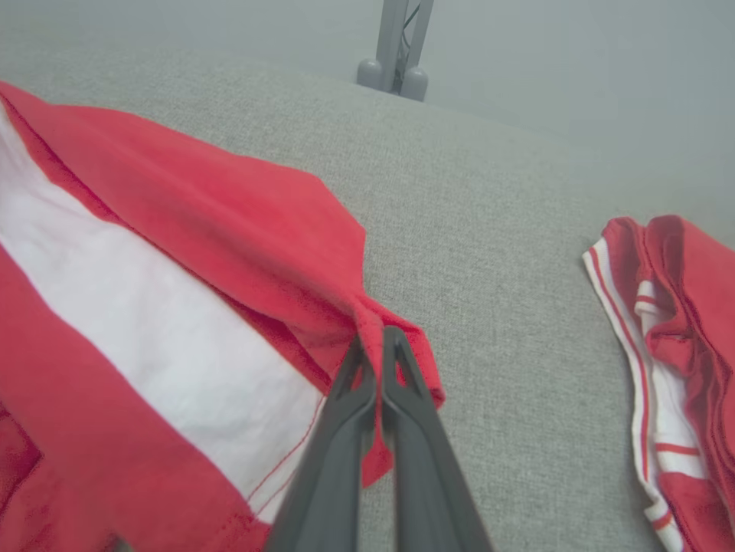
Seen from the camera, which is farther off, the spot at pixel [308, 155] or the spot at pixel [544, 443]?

The spot at pixel [308, 155].

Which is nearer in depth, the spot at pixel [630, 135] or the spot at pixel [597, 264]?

The spot at pixel [597, 264].

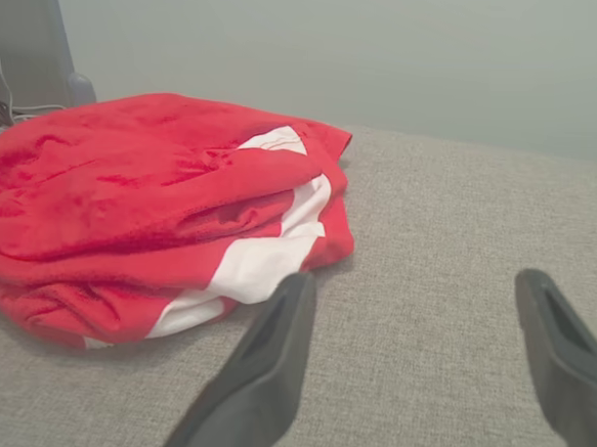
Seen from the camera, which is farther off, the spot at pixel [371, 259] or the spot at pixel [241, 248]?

The spot at pixel [371, 259].

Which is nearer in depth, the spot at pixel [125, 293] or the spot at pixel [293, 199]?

The spot at pixel [125, 293].

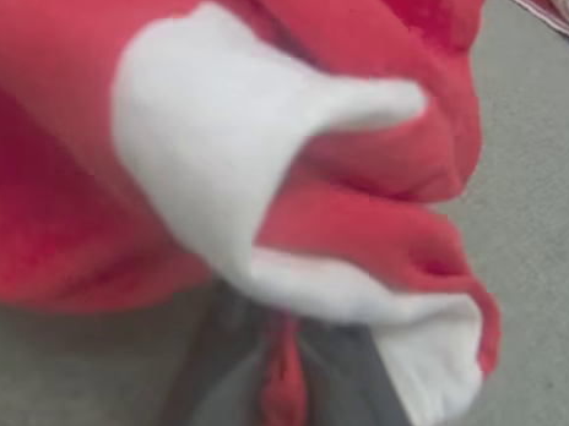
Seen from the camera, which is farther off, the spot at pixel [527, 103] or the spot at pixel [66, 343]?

The spot at pixel [527, 103].

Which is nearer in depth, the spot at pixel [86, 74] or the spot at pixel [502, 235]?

The spot at pixel [86, 74].

